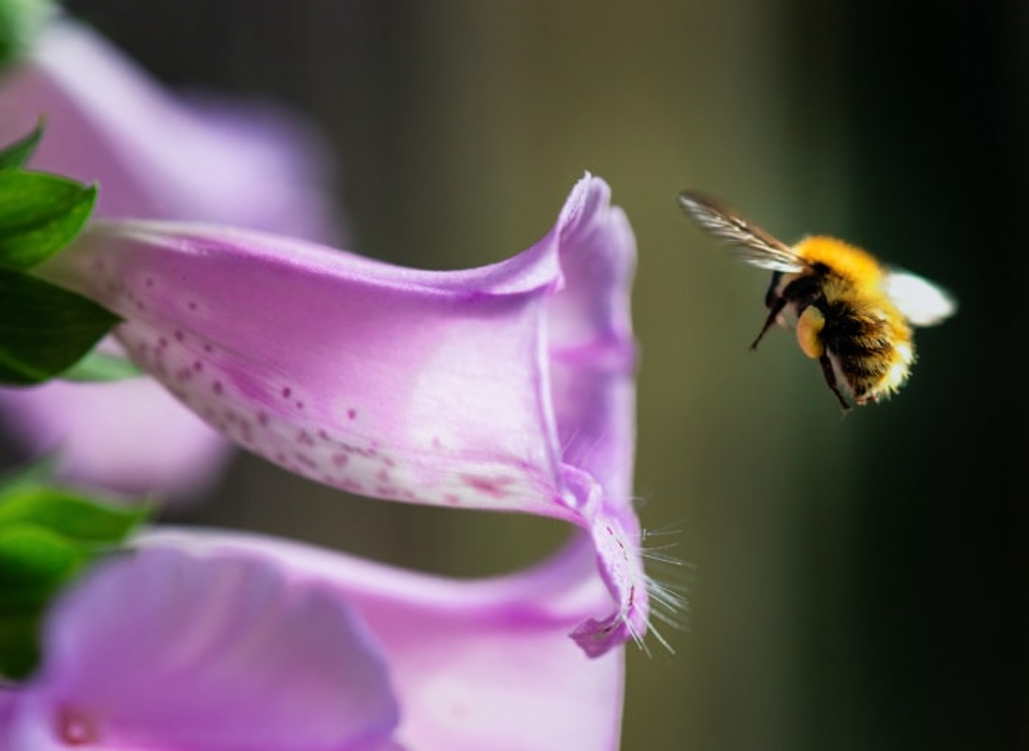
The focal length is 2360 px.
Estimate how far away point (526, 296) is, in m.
0.142
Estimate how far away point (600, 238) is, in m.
0.154
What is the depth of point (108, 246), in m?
0.161
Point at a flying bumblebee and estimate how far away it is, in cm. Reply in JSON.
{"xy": [832, 303], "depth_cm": 18.7}
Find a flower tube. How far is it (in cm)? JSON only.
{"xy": [403, 366], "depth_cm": 14.8}
